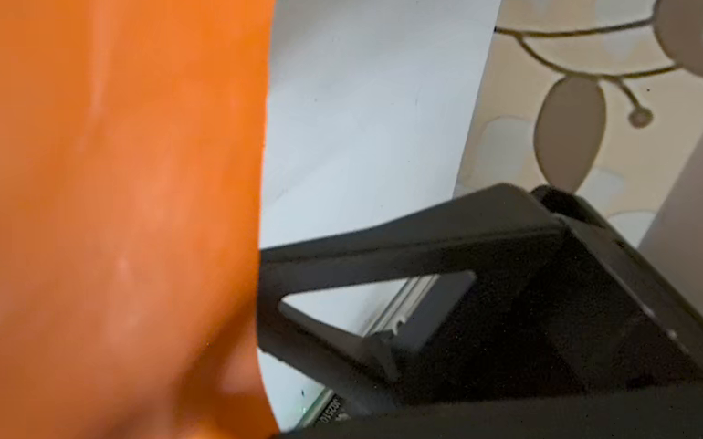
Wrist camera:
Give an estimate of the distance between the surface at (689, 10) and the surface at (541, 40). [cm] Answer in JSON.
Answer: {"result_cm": 10.5}
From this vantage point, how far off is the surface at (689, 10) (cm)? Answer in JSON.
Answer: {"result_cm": 54.6}
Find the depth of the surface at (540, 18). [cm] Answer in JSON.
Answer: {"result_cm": 58.8}
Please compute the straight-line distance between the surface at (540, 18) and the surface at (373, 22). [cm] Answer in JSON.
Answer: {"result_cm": 32.9}
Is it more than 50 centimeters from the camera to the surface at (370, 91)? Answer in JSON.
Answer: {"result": false}
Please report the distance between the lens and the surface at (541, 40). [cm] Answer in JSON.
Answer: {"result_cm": 59.5}
